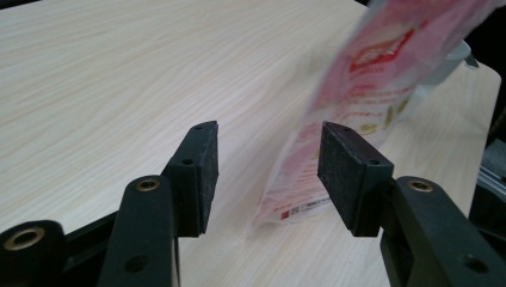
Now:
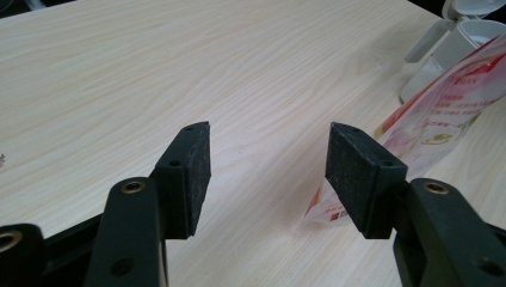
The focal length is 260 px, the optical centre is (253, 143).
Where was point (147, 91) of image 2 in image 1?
[90, 100]
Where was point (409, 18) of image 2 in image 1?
[359, 18]
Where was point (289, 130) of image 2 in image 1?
[242, 132]
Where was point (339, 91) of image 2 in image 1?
[292, 90]
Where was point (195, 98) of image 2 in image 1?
[142, 105]
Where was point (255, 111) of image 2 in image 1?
[207, 115]
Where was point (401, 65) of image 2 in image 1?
hidden
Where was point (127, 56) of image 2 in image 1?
[67, 65]
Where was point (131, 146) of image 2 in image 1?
[72, 159]
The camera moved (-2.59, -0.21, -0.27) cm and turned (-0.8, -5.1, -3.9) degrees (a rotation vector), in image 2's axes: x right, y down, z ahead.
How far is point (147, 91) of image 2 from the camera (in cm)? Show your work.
Same point in image 1: (90, 100)
Lens distortion: small
With the camera's turn undone = (90, 100) rotated by (0.8, 5.1, 3.9) degrees = (123, 89)
Disparity in x = 123 - 147 = -24 px
Pixels from centre = 123 - 253 = -130 px
Depth = (focal length * move right - pixels from centre * move ahead) / disparity = (260 * (-2.59) - (-130) * (-0.27)) / (-24) = (-673.4 - 35.1) / (-24) = -708.5 / (-24) = 29.5 cm
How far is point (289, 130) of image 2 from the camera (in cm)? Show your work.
Same point in image 1: (242, 132)
Lens distortion: small
With the camera's turn undone = (242, 132) rotated by (0.8, 5.1, 3.9) degrees = (266, 128)
Disparity in x = 266 - 289 = -23 px
Pixels from centre = 266 - 253 = 13 px
Depth = (focal length * move right - pixels from centre * move ahead) / disparity = (260 * (-2.59) - 13 * (-0.27)) / (-23) = (-673.4 - (-3.51)) / (-23) = -669.89 / (-23) = 29.1 cm
